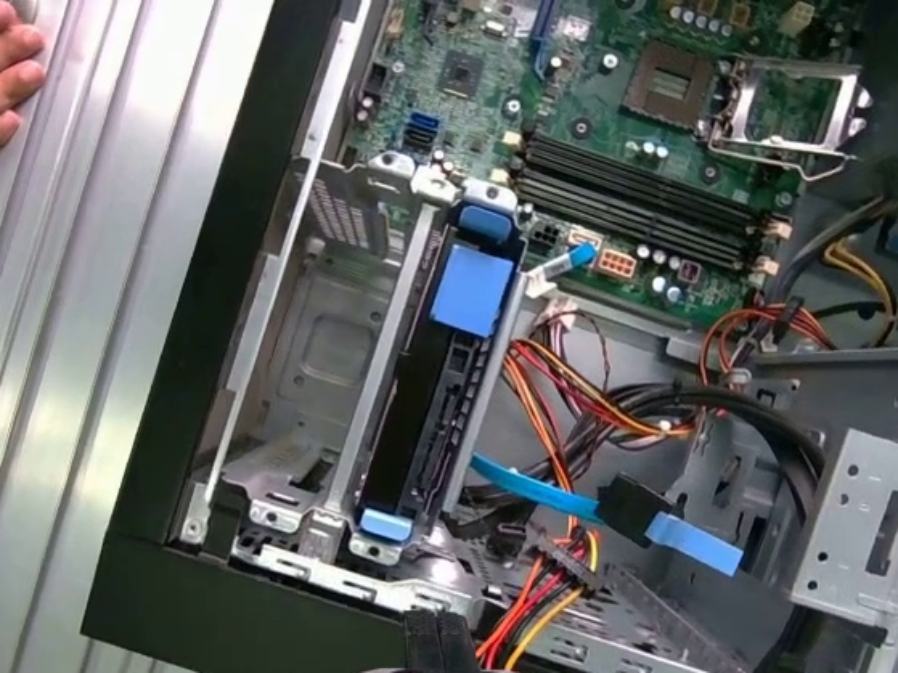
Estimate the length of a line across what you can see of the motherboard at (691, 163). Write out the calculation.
Physical size ≈ 21.8 cm
Opposite edges: (423, 163), (842, 163)
Size in the image = 842 - 423 = 419 px
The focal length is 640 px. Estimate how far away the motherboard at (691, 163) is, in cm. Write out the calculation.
Depth = focal length * physical size / size in the image = 640 * 21.8 / 419 = 33.3 cm
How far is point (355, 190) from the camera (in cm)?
23.3
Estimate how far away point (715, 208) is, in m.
0.343
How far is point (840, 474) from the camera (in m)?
0.207
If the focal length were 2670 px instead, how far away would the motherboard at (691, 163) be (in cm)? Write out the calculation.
Depth = focal length * physical size / size in the image = 2670 * 21.8 / 419 = 138.9 cm
